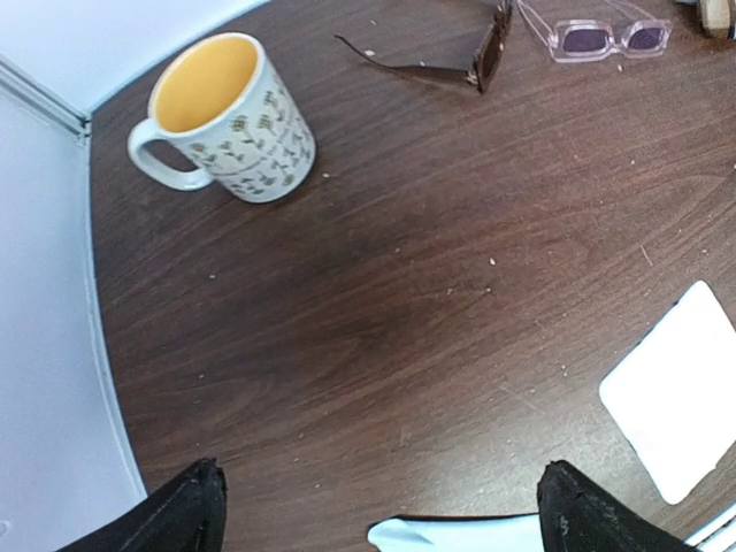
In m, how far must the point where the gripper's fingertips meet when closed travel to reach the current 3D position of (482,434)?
0.186

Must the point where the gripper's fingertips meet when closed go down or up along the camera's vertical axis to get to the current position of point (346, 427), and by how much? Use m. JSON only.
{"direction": "down", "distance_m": 0.050}

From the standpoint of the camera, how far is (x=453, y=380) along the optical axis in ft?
0.877

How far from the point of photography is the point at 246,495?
275 mm

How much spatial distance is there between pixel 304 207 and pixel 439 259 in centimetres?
11.9

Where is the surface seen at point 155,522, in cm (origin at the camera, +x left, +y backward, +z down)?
(4.5, -6.0, 4.8)

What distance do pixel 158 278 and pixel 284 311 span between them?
14.0 centimetres

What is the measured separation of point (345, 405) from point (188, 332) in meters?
0.154

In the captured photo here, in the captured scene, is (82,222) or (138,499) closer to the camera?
(138,499)

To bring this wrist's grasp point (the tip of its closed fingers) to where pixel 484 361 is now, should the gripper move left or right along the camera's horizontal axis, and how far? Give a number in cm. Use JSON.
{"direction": "right", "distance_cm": 7.5}

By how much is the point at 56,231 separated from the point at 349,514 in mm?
460

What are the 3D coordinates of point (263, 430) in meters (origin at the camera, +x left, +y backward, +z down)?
(0.090, -0.283, 0.112)

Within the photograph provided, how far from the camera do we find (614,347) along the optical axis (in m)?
0.251

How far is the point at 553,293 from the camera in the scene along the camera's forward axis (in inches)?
10.48

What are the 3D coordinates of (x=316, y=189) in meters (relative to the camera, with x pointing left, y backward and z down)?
(0.051, -0.313, -0.082)

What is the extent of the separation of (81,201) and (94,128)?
103 millimetres

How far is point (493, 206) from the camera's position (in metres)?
0.285

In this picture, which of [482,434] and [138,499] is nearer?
[482,434]

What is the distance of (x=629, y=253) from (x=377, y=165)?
217 mm

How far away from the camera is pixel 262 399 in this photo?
288 millimetres

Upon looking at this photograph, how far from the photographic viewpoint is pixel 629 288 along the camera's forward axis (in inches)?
10.08

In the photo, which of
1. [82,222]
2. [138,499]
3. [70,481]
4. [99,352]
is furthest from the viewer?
[82,222]

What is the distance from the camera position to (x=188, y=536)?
0.074 meters

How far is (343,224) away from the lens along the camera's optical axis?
30.3 centimetres

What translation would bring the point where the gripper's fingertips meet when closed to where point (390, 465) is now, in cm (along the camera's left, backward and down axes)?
(-0.8, -17.0, 7.6)

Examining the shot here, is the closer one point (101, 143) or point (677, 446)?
point (677, 446)

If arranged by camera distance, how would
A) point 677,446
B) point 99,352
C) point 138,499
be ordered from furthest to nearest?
point 99,352 → point 138,499 → point 677,446
